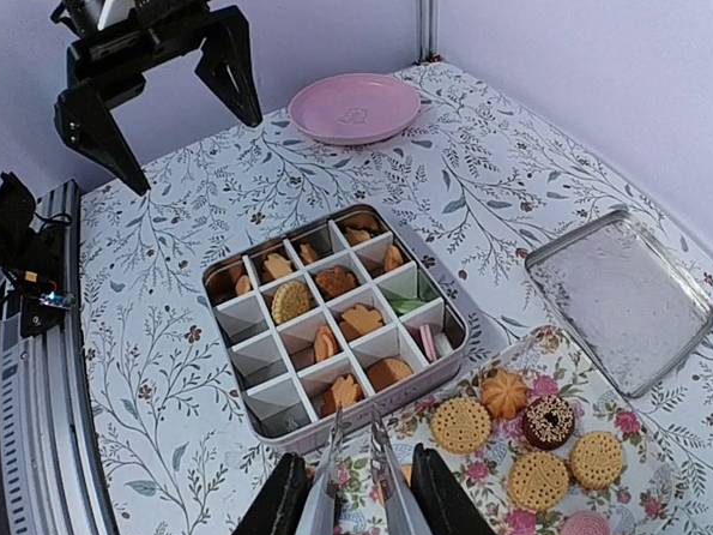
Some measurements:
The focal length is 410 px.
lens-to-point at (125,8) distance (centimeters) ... 18
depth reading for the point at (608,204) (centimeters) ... 45
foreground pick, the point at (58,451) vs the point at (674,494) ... point at (674,494)
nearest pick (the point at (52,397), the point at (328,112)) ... point at (52,397)
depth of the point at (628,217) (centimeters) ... 42
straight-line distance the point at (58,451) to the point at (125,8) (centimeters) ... 39
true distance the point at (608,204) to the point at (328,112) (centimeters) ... 43
